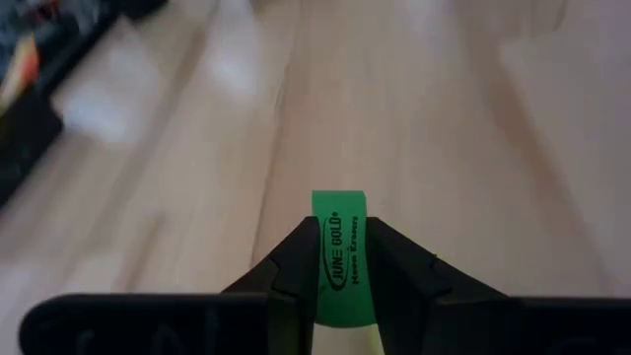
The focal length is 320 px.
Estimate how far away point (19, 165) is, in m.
0.31
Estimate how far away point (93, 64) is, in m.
0.46
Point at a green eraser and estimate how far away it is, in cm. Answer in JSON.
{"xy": [338, 206], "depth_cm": 11.7}
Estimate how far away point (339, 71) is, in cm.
22.8
